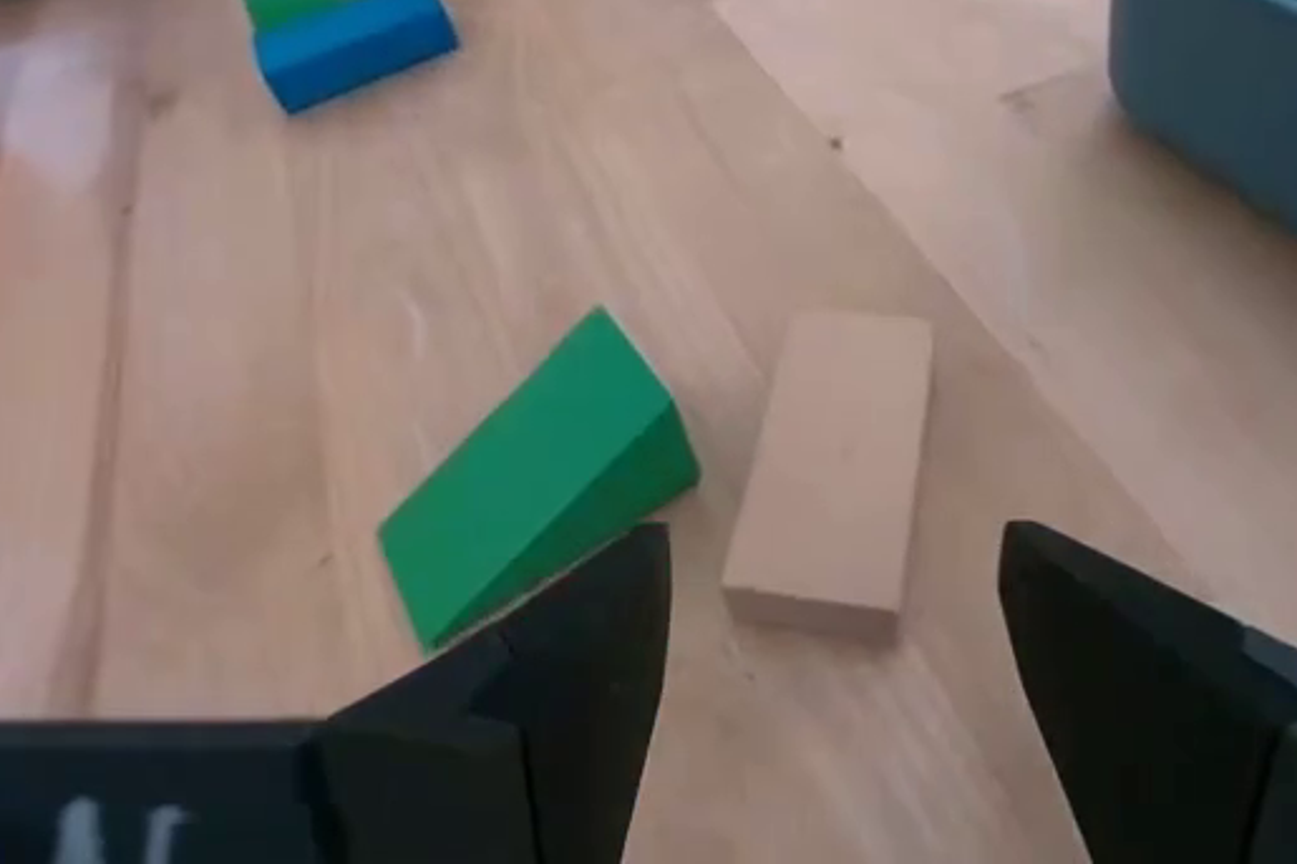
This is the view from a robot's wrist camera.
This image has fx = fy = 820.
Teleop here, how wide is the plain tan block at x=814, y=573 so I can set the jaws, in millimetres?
28
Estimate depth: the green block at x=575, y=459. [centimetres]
14
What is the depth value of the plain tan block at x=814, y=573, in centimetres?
13
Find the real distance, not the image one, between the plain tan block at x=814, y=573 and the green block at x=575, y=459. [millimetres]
47
